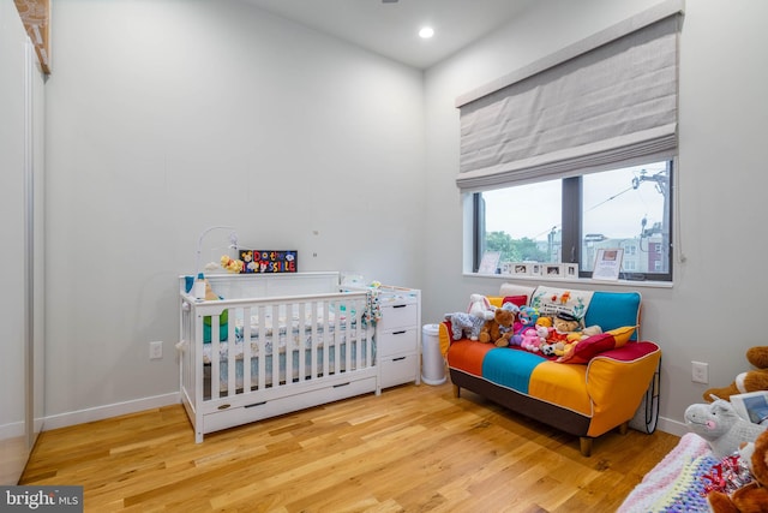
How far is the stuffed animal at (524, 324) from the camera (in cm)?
246.5
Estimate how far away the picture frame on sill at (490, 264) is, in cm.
326.0
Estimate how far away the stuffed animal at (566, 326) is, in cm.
228.1
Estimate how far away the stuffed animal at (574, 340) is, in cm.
217.0
